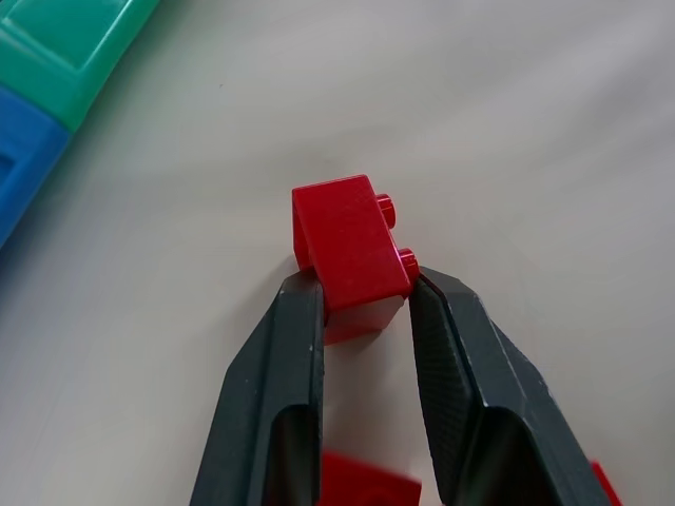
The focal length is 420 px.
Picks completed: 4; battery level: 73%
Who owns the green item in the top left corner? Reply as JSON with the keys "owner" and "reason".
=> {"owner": null, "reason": "The photo doesn't show who owns it."}
Looking at this photo, what's the depth of the point at x=519, y=275 in centimetres? Roughly is fine.
=> about 12 cm
Looking at this photo, what's the depth of the red block located at x=350, y=244 in centimetres? Roughly is fine.
=> about 9 cm
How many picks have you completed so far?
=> You have completed 4 picks so far.
I'd like to know the distance between the point at x=469, y=295 and the red block located at x=350, y=244. Report lengths in centimetres. Roughly is fine.
=> about 3 cm
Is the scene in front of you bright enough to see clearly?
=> Yes, the scene is lit well enough to see the objects clearly.
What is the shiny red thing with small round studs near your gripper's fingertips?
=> A red toy building brick
